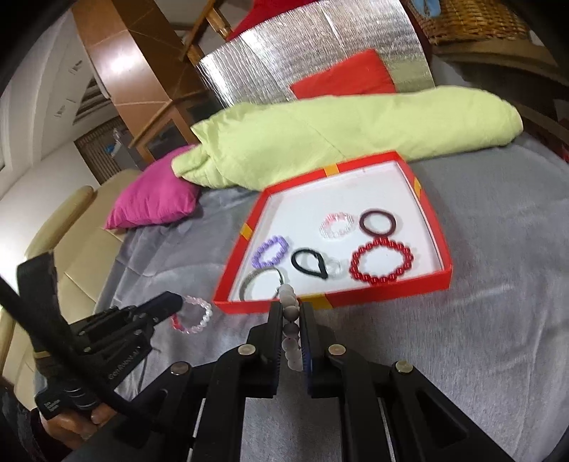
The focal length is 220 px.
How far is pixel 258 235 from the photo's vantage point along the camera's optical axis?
1.212 ft

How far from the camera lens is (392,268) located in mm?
202

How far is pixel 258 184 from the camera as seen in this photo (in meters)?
0.486

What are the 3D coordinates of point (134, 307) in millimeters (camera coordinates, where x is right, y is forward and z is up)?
(-148, 168, -55)

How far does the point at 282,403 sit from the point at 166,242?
2.069 feet

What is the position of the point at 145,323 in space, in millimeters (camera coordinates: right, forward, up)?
(-119, 147, -61)

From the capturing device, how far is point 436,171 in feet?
0.924

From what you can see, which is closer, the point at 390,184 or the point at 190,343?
the point at 190,343

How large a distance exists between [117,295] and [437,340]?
756mm

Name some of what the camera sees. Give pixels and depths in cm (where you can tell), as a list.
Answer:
- white bead bracelet (289, 320)
- white floor (356, 184): 34.1 cm
- beige sofa (63, 241)

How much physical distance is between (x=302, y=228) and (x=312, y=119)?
235mm

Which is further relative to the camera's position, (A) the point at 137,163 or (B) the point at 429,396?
(A) the point at 137,163

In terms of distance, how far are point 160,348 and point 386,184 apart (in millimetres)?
440

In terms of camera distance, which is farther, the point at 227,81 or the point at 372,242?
the point at 227,81

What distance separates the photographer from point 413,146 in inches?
12.13

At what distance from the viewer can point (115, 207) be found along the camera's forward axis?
0.588 m

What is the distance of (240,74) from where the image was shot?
2.525ft

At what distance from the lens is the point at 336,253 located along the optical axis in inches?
10.07
